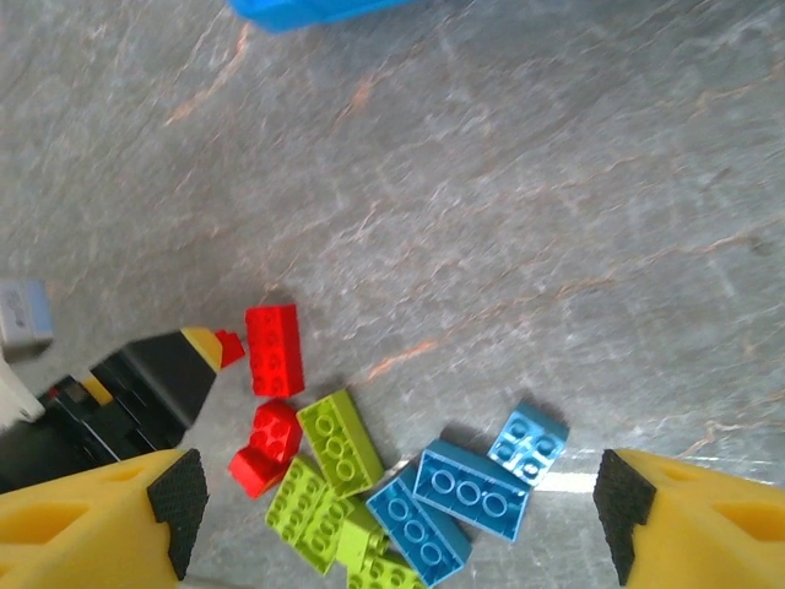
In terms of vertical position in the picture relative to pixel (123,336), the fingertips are further down.
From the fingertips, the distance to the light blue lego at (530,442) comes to 189 mm.
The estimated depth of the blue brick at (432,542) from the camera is 289 mm.
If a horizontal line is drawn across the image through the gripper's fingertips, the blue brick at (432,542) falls below it.
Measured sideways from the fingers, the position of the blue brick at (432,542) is 21 mm right.
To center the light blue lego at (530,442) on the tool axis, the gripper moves 72 mm right and 117 mm down.
